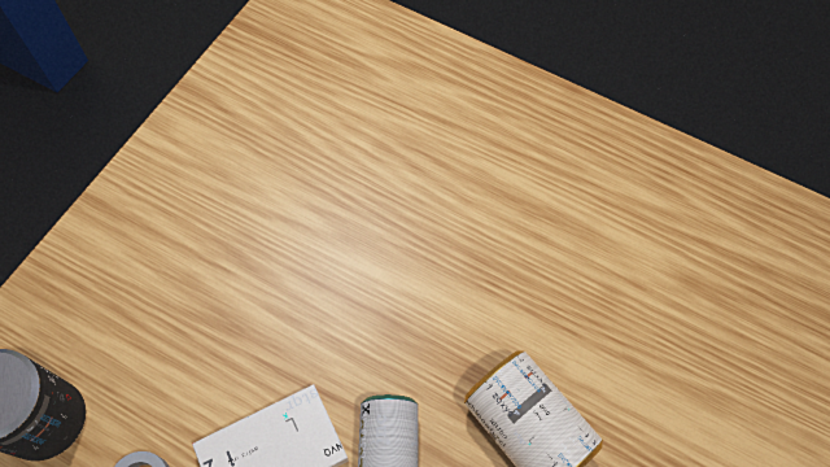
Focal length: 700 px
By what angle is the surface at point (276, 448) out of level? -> Approximately 0 deg
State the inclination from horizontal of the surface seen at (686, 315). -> Approximately 0 deg
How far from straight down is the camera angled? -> Approximately 26 deg
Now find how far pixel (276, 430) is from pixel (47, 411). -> Approximately 18.8 cm
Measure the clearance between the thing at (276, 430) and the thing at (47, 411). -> Approximately 10.6 cm
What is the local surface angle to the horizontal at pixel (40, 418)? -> Approximately 90 deg
